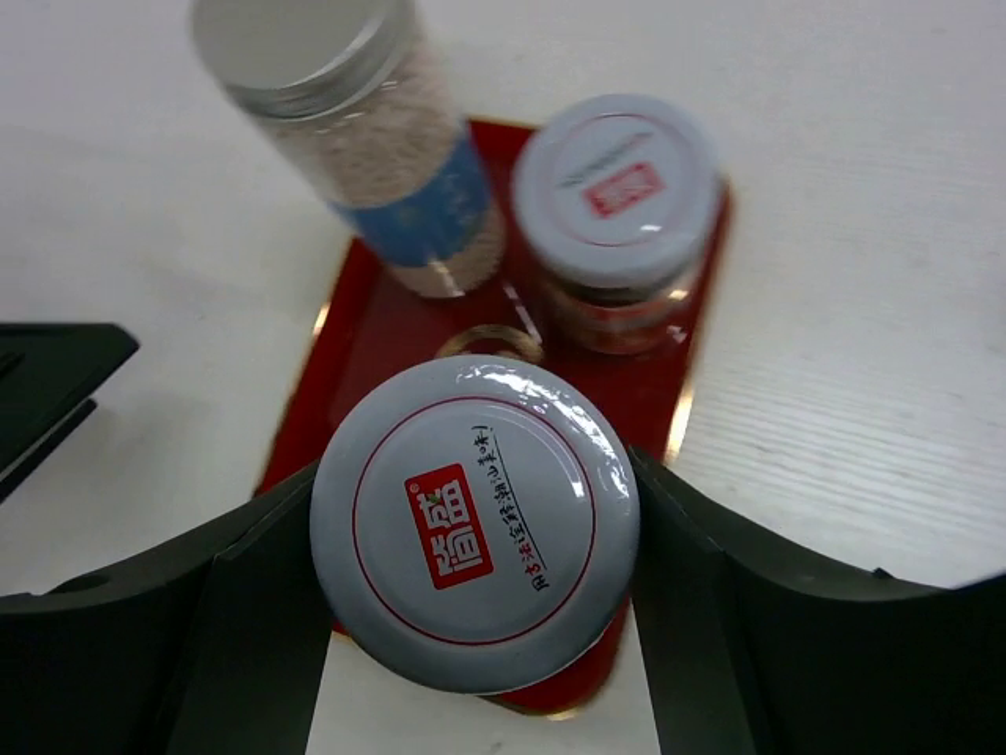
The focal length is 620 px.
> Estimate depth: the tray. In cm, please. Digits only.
29.7
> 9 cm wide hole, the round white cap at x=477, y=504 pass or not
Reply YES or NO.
YES
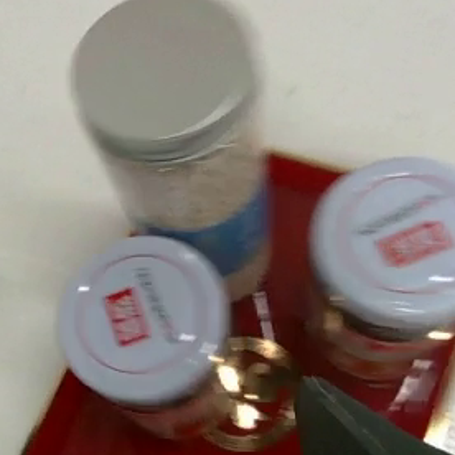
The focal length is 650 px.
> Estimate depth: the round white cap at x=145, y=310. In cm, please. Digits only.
22.7
